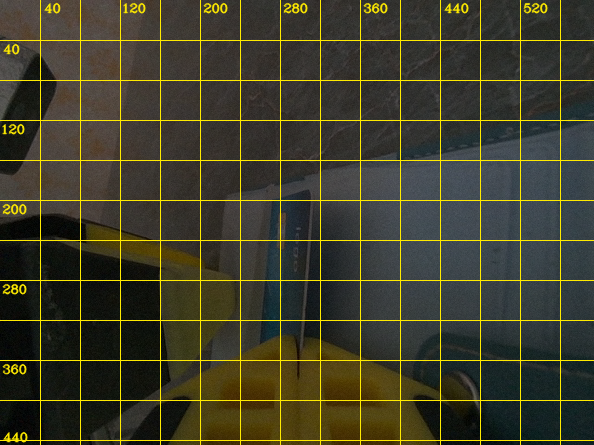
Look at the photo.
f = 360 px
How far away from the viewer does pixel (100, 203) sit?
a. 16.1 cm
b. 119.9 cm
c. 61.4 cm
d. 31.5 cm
c. 61.4 cm

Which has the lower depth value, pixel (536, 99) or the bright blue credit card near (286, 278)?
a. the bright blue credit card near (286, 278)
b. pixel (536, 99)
b. pixel (536, 99)

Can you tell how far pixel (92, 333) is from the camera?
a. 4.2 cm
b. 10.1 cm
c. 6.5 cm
b. 10.1 cm

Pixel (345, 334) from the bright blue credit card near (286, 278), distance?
2.4 cm

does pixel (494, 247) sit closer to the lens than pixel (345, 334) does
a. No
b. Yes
b. Yes

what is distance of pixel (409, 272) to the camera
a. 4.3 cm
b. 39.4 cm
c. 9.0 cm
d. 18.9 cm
c. 9.0 cm

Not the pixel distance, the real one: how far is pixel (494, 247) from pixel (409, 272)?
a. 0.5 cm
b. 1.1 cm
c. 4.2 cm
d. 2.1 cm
d. 2.1 cm

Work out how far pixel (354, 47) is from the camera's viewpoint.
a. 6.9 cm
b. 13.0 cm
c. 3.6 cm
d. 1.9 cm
b. 13.0 cm

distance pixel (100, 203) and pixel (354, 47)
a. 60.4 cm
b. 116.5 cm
a. 60.4 cm

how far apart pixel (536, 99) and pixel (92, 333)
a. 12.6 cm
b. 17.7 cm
a. 12.6 cm

